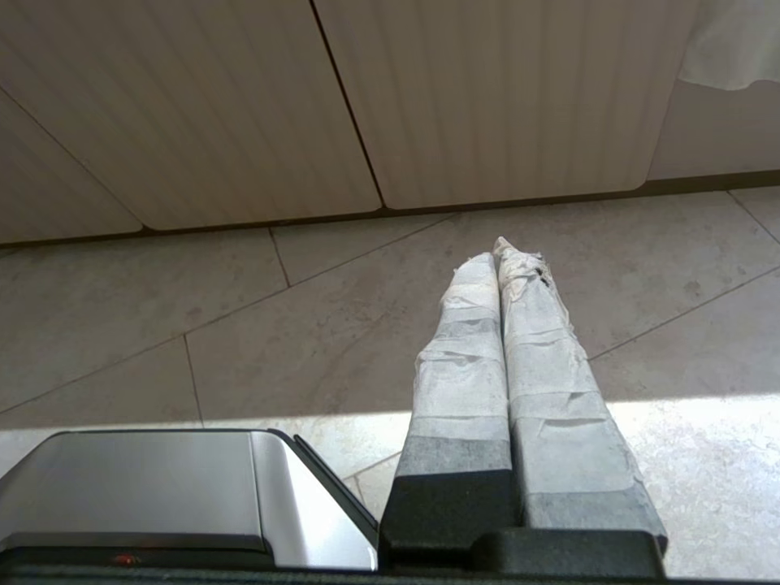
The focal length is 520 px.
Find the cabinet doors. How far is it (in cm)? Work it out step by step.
Pixel: (501, 97)
Edges: (351, 105), (667, 105)
Apparent size = 667 - 351 = 316 px
Real size ≈ 41.5 cm
Distance = focal length × real size / apparent size = 520 × 41.5 / 316 = 68.3 cm
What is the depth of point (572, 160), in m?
0.78
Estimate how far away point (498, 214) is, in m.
0.90
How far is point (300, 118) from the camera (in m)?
0.70
